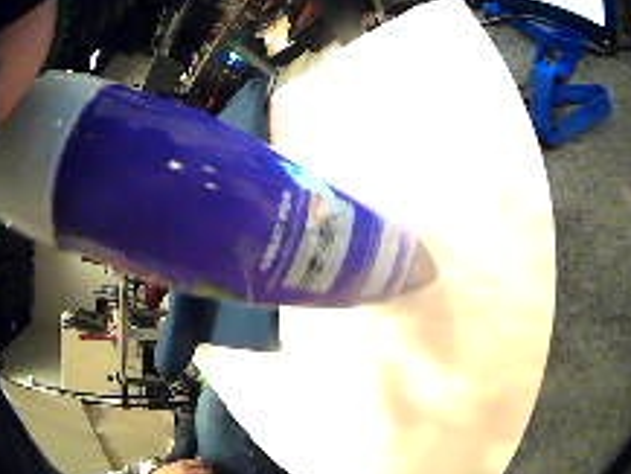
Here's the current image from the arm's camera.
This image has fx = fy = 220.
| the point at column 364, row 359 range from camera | 11.3 cm |
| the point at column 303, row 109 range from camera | 20.8 cm |
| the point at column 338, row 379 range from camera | 12.3 cm |
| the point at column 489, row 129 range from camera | 7.7 cm |
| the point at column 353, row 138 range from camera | 14.9 cm |
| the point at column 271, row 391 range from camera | 17.1 cm |
